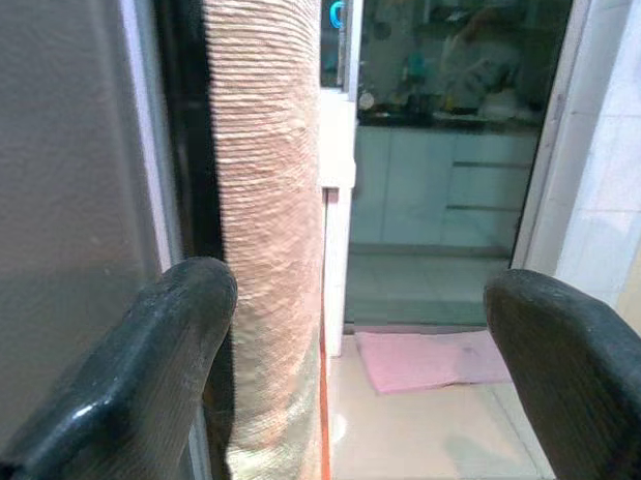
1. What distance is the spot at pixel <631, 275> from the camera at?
44.1 inches.
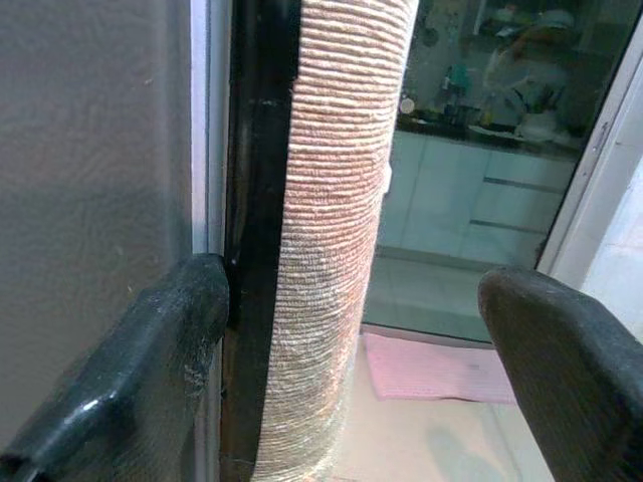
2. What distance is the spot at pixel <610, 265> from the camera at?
41.6 inches.
